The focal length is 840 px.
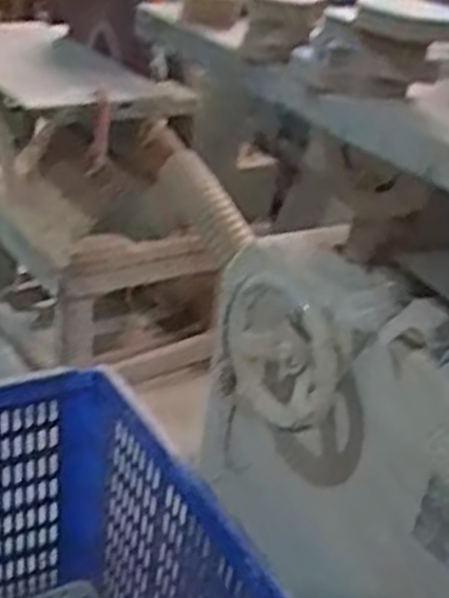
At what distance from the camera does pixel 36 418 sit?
1.01 metres

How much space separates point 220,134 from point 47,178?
371mm

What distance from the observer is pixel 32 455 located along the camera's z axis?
104.3cm

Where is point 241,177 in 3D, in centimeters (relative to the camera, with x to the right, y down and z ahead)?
(3.1, -21.9, 155.5)

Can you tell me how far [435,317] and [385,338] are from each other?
4.5 cm

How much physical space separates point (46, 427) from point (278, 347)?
1.268ft

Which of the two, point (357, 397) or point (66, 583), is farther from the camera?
point (66, 583)

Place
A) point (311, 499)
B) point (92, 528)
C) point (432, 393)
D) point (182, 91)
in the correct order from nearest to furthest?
point (432, 393) < point (311, 499) < point (92, 528) < point (182, 91)

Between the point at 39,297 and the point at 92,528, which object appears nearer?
the point at 92,528

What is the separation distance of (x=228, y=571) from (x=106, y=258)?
725 millimetres

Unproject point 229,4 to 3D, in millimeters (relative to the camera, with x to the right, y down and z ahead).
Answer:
(4, -268, 792)

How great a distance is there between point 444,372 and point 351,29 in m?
0.27

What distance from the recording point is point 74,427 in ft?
3.46

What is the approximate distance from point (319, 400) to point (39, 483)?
19.39 inches

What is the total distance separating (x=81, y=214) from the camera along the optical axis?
4.841ft

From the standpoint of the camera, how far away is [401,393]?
715 millimetres

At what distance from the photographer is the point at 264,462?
3.008 feet

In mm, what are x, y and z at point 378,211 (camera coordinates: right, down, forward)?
(143, -80, 794)

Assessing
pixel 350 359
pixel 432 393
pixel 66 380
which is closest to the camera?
pixel 432 393

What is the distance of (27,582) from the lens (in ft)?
3.76

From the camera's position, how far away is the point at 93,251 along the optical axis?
1.42 metres

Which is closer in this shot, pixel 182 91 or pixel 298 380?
pixel 298 380

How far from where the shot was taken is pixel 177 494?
0.91 metres
